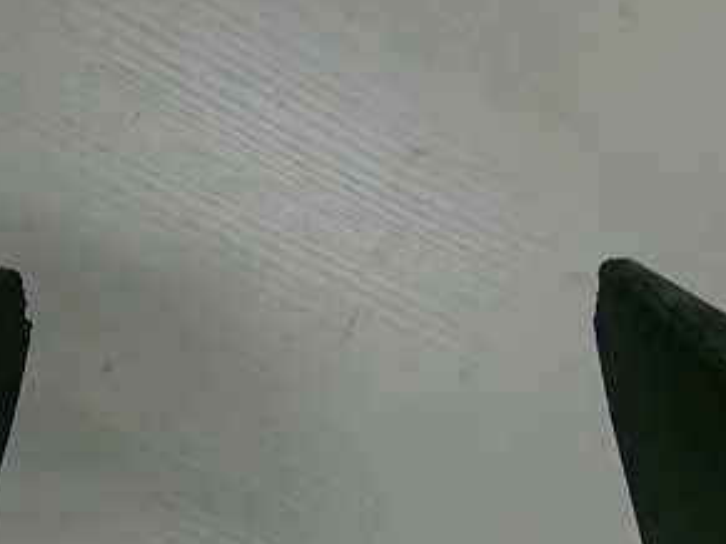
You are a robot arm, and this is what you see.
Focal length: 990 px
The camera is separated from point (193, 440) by 306 millimetres.
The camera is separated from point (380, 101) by 315 millimetres.
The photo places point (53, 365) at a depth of 293 millimetres.
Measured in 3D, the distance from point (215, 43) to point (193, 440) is 122 millimetres.
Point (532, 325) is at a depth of 335 millimetres.
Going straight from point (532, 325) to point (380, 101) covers 91 millimetres.
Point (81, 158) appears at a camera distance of 291 millimetres.
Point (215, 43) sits 299 millimetres from the camera.
